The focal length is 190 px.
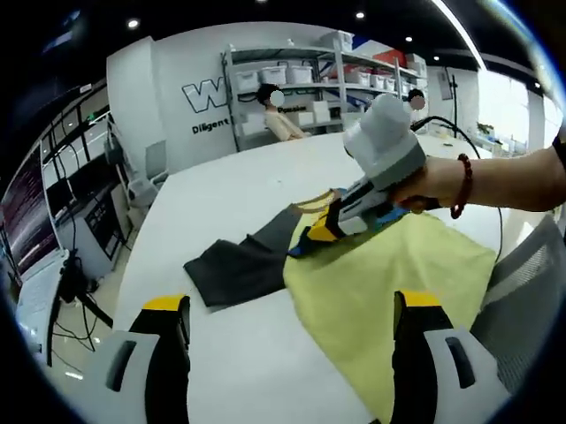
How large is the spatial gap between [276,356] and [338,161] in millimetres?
671

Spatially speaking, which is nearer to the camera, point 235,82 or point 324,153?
point 324,153

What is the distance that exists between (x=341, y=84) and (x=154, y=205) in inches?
104.49

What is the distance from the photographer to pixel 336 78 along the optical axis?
2.30 m

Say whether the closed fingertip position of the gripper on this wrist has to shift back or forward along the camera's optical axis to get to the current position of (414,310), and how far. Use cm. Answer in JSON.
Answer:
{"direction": "back", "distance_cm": 5.9}

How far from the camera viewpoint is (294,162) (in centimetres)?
73.1

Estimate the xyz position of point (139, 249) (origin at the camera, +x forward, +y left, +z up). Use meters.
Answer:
(0.368, 0.384, -0.097)

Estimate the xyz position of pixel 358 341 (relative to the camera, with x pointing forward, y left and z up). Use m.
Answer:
(0.171, -0.084, -0.152)

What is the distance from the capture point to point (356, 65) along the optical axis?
266.1 centimetres

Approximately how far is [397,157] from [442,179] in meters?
0.05

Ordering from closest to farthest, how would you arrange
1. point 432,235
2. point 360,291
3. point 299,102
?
point 360,291 < point 432,235 < point 299,102

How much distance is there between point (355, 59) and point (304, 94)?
1.15 meters

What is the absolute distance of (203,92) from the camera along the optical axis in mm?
2009

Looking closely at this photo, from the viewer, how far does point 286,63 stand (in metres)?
2.26

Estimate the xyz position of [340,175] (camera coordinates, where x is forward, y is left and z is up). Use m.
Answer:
(0.573, -0.170, 0.117)

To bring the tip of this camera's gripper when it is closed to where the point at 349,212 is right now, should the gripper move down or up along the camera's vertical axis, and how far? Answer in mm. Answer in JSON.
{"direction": "up", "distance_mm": 50}

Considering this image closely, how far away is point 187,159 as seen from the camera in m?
2.30

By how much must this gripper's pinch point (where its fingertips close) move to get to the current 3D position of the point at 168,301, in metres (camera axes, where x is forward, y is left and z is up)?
(-0.041, 0.066, -0.001)

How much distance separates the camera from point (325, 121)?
239.1 centimetres

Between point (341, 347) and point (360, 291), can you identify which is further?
point (360, 291)

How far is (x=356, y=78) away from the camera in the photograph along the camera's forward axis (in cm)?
231.9

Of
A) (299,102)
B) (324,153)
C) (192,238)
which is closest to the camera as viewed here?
(192,238)

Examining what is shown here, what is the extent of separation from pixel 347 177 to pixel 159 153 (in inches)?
78.74

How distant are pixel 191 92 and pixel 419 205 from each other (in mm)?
2798

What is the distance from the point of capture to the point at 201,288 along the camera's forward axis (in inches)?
10.02

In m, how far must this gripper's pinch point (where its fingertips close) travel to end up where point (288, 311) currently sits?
0.13

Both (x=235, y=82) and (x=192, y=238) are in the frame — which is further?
(x=235, y=82)
